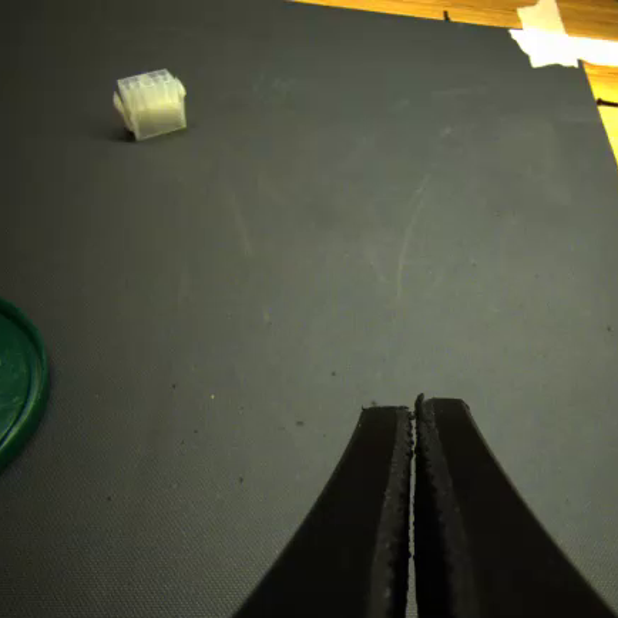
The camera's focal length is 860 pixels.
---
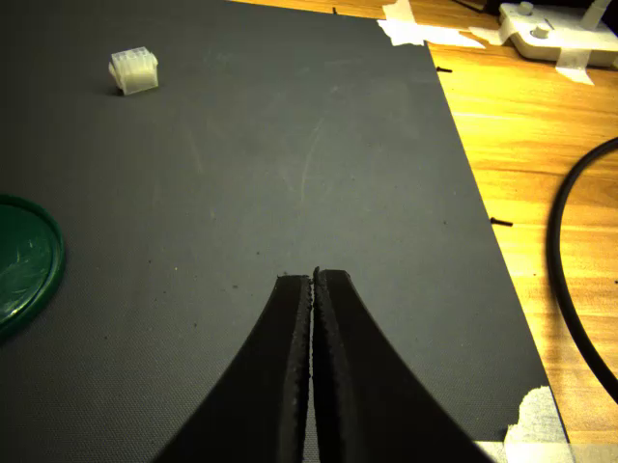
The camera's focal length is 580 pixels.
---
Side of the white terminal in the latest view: left.
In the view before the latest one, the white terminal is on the left.
